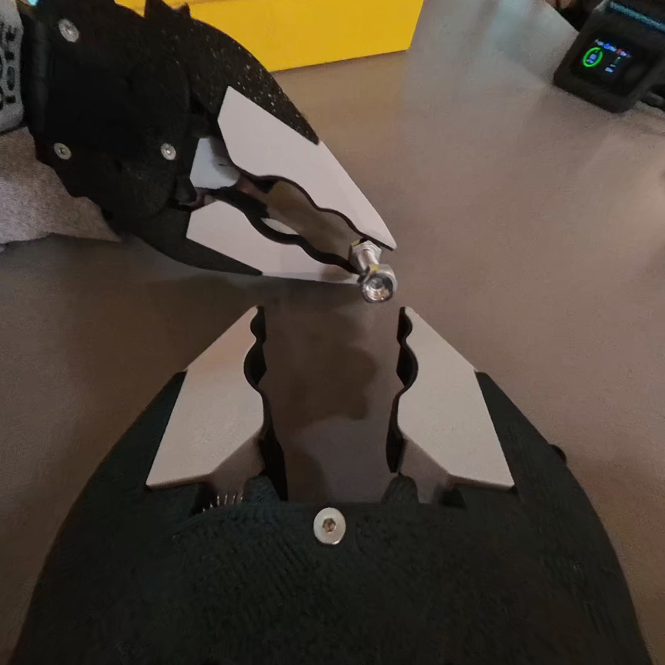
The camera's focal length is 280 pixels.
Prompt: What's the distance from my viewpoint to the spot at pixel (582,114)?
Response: roughly 10.1in

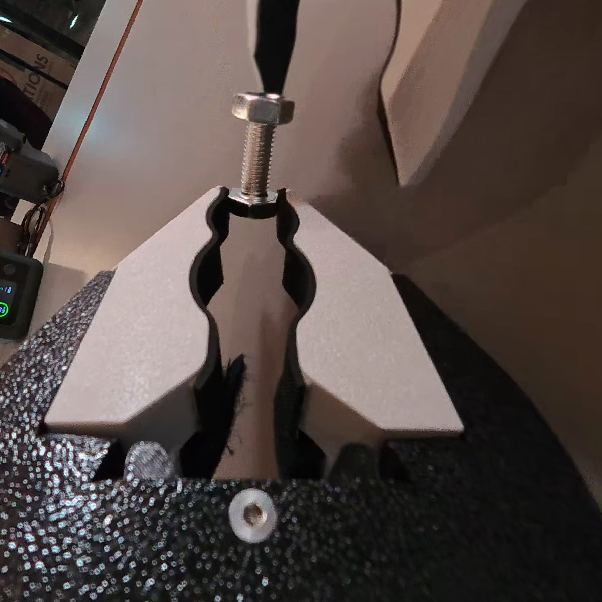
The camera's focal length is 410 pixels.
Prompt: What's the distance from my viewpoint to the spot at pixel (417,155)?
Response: roughly 3.9in

